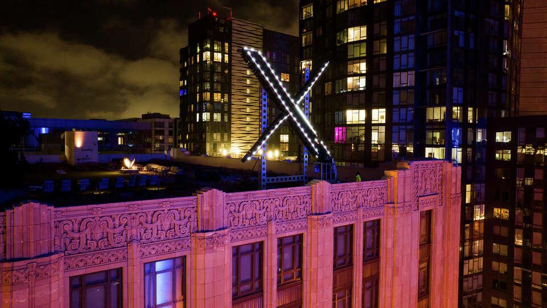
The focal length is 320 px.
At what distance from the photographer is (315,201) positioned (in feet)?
53.4

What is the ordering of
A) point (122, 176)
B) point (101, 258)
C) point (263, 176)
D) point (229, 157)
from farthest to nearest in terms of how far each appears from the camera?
point (229, 157) → point (122, 176) → point (263, 176) → point (101, 258)

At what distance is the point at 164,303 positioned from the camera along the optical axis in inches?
506

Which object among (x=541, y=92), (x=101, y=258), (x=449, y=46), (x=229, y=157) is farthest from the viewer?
(x=541, y=92)

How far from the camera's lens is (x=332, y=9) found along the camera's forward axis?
72.4m

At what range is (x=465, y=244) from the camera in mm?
58688

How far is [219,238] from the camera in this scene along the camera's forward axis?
43.5ft

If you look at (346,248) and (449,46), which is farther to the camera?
(449,46)

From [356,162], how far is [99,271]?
6119 centimetres

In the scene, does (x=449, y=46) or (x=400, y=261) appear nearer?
(x=400, y=261)

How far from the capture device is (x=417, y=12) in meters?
61.5

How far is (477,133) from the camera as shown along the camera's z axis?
6072 cm

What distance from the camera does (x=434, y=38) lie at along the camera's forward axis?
60188mm

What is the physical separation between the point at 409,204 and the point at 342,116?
5166 cm

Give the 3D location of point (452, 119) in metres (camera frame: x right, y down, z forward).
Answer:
(32.49, -6.25, 58.66)

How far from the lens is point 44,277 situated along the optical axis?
989 centimetres

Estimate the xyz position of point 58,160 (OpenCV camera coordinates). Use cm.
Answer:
(-3038, 93, 4581)

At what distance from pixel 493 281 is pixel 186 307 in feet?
221

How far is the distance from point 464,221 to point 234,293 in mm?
56247

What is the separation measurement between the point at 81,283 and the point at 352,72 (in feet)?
215

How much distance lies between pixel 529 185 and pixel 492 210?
24.2 feet

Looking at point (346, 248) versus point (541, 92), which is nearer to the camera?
point (346, 248)

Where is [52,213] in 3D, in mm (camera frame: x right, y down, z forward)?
(-6939, 1849, 10141)
